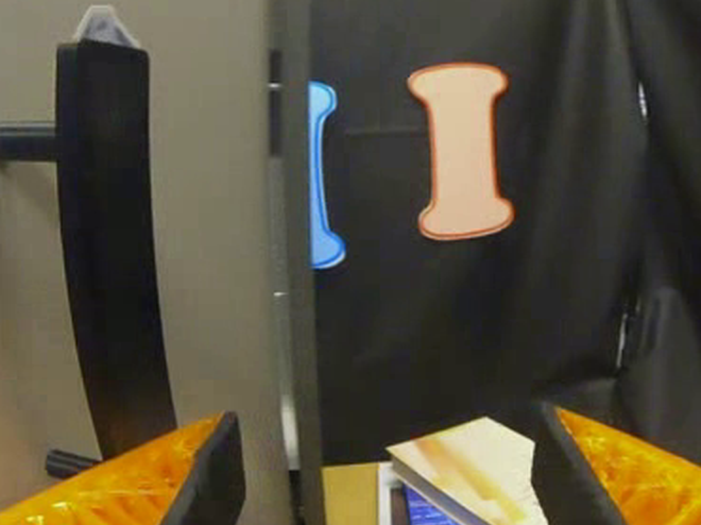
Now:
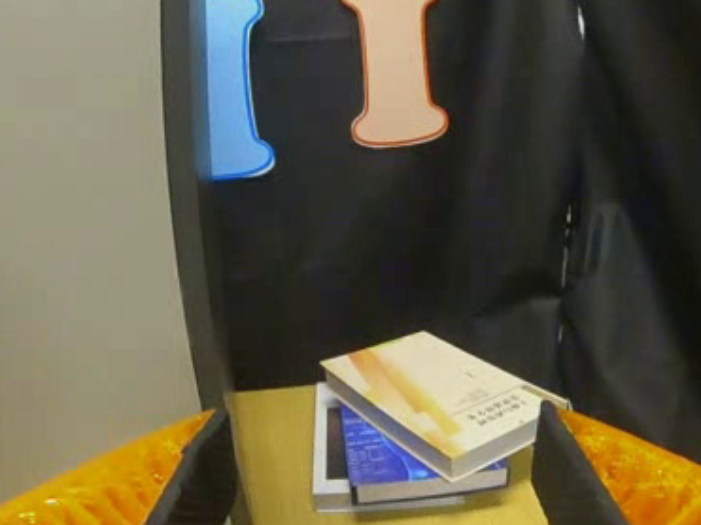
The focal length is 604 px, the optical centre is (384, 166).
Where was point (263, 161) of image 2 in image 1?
[334, 253]
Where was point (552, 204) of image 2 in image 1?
[612, 290]
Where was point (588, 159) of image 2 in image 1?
[648, 245]
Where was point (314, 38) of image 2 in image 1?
[385, 131]
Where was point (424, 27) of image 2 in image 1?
[491, 119]
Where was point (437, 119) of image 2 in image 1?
[503, 211]
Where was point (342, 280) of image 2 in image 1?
[405, 364]
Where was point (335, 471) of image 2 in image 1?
out of view
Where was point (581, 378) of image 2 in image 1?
hidden
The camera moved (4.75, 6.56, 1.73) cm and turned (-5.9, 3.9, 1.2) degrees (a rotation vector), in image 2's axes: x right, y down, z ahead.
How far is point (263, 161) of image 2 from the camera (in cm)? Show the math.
Same point in image 1: (334, 253)
Lens distortion: too large to triangulate
Estimated depth ≈ 90.8 cm
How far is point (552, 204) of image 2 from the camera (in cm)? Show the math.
Same point in image 1: (612, 290)
Lens distortion: too large to triangulate
Estimated depth ≈ 110.8 cm
